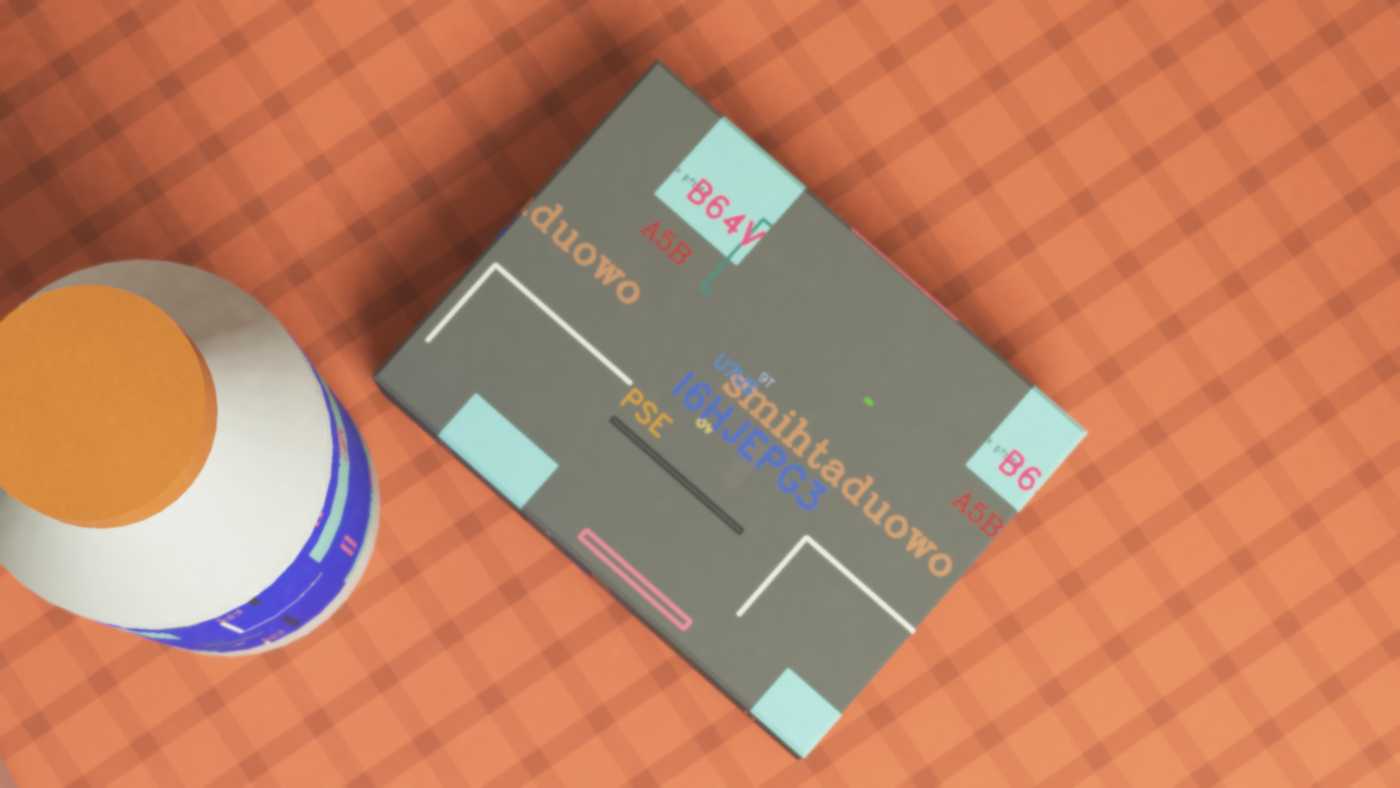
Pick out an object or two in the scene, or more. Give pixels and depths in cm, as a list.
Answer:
- bottle (177, 462): 44.1 cm

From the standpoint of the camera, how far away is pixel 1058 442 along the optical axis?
1.863ft

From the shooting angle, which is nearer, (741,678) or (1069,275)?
(741,678)

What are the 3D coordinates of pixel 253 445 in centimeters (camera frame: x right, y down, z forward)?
(-6.0, 0.7, 47.0)

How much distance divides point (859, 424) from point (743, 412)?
19mm

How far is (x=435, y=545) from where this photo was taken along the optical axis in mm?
592

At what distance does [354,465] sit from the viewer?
0.541 m

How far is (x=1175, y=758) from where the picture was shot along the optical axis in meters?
0.590

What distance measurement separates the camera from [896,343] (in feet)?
1.867

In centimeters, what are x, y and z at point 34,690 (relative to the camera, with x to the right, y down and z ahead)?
(-11.2, 5.0, 58.8)

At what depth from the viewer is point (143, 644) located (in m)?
0.589

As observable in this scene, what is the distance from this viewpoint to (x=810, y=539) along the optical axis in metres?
0.565

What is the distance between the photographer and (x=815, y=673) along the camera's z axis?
563mm

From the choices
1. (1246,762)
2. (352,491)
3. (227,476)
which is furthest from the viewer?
(1246,762)

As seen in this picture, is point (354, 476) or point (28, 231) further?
point (28, 231)

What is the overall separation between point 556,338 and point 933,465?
0.212ft

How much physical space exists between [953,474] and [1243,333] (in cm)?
6.5

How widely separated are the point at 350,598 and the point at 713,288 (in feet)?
0.272
